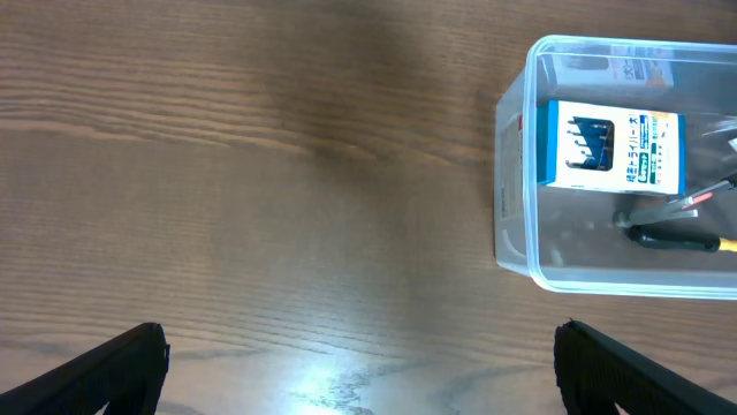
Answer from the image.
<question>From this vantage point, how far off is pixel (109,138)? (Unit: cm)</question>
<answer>34.4</answer>
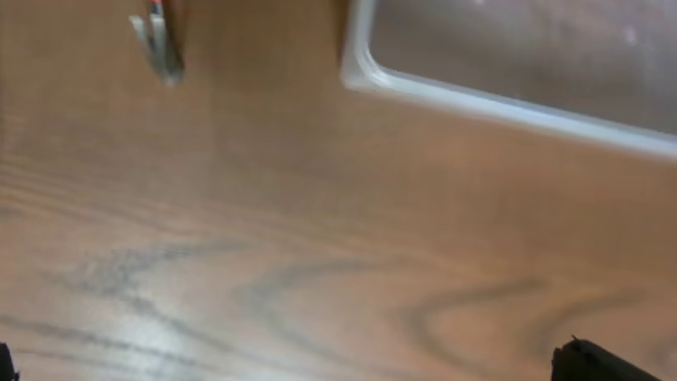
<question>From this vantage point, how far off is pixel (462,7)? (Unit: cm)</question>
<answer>36.8</answer>
